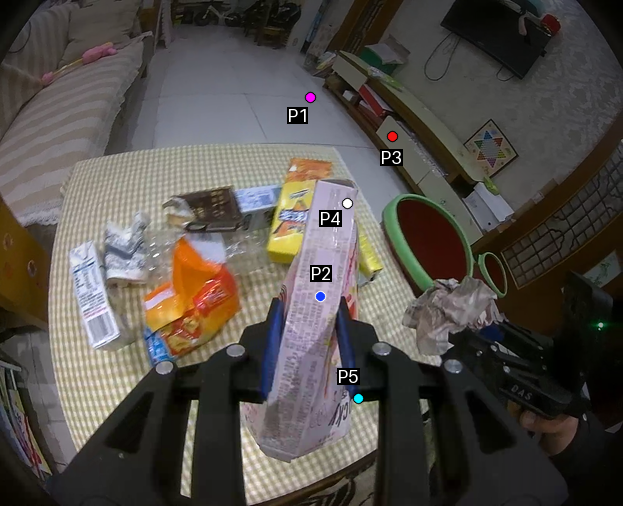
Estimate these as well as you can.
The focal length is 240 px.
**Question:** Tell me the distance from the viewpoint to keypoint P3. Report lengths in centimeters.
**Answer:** 134.6 cm

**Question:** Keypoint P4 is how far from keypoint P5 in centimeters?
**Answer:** 9.0 cm

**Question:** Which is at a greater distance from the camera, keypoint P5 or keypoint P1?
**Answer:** Keypoint P1

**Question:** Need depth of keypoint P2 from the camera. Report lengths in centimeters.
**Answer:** 10.7 cm

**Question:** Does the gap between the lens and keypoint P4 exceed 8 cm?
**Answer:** Yes

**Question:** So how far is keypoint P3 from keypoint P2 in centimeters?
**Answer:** 151.4 cm

